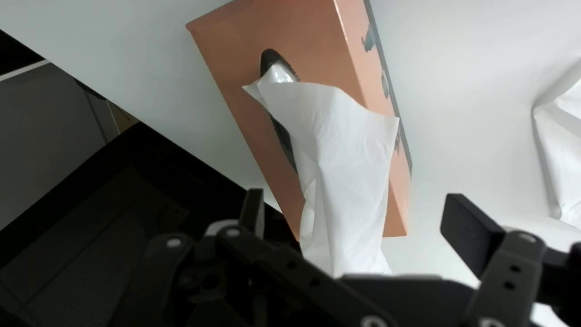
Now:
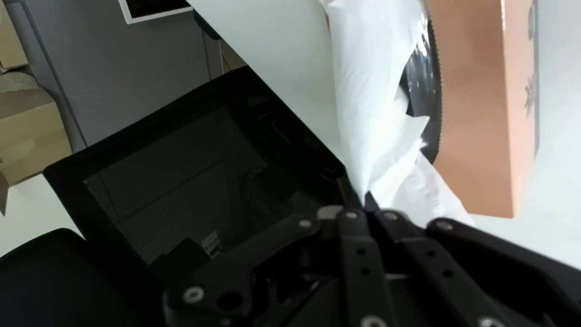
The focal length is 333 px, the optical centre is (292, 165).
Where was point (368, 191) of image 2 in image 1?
moved
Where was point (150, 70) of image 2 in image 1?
[22, 130]
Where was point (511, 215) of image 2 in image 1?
[405, 233]
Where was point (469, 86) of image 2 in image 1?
hidden
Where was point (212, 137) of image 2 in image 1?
[124, 201]
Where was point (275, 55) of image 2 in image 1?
[177, 117]
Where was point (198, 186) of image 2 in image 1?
[121, 255]
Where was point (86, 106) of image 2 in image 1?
out of view
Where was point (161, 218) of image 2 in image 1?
[88, 301]
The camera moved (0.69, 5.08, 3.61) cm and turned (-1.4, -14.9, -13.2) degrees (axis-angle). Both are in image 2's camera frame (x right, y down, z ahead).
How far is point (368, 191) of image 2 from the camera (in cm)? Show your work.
In image 1: it moved, so can't triangulate
Estimated depth ≈ 14.8 cm
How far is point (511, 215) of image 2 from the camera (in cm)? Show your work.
In image 1: (405, 233)
Lens distortion: small
Without the rotation = (405, 233) rotated by (1.4, 14.9, 13.2) degrees = (490, 270)
Disparity in y = 270 − 215 = 55 px
Pixels from centre = 270 − 165 = 105 px
Depth = (focal length × move down − pixels from centre × move ahead) ÷ disparity = (333 × 5.08 − 105 × 3.61) ÷ 55 = (1691.64 − 379.05) ÷ 55 = 1312.59 ÷ 55 = 23.9 cm
